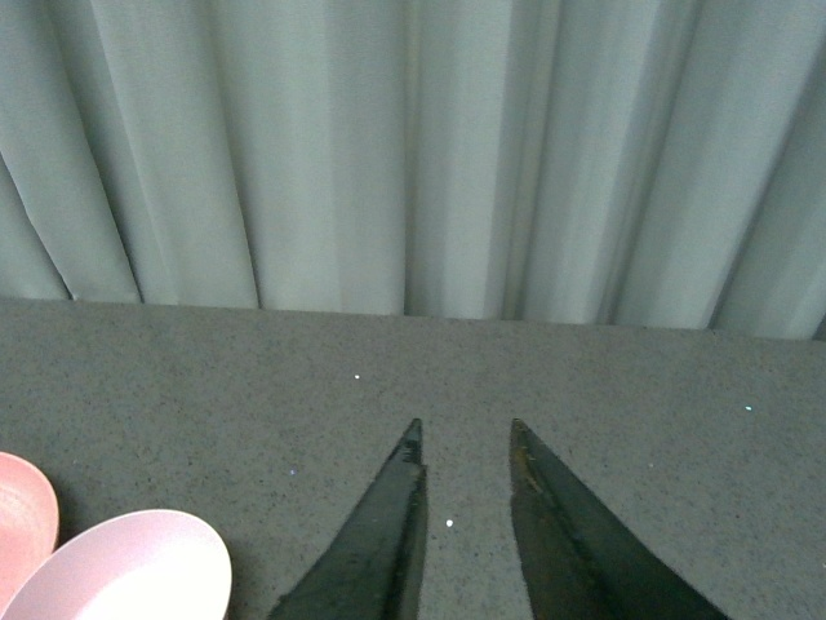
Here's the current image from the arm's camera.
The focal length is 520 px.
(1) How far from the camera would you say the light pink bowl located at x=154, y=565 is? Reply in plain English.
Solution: It's roughly 33.6 centimetres from the lens.
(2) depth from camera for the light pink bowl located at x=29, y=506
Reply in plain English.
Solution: About 37.6 centimetres from the camera.
